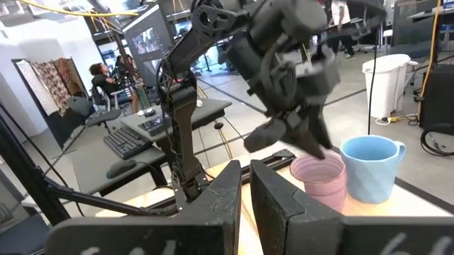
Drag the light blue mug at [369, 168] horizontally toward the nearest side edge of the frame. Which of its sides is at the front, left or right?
right

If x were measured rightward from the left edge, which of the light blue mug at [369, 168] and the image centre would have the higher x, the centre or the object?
the object

